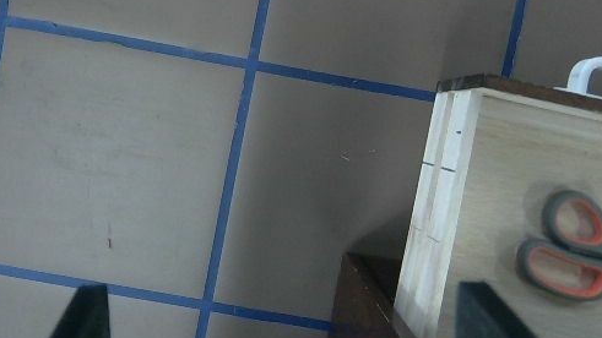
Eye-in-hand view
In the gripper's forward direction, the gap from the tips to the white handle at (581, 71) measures 24.4 cm.
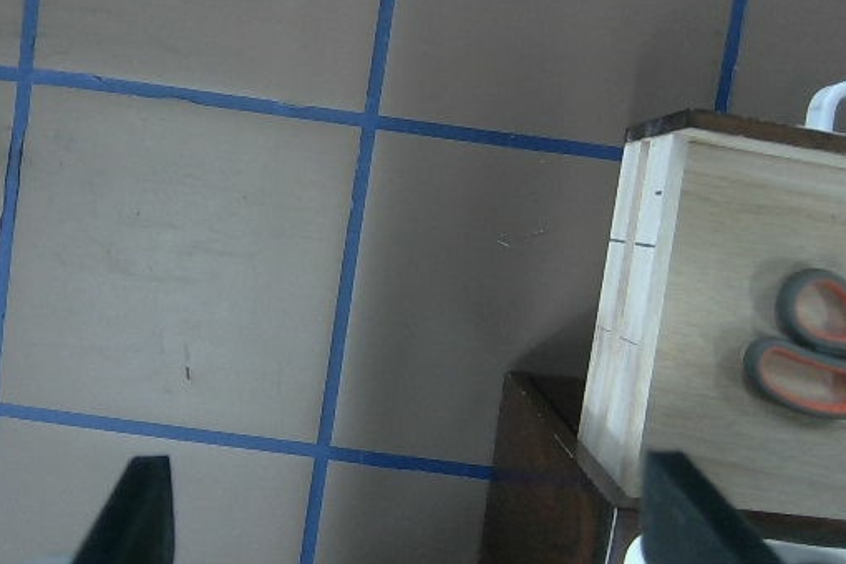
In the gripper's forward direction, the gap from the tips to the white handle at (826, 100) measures 23.8 cm.
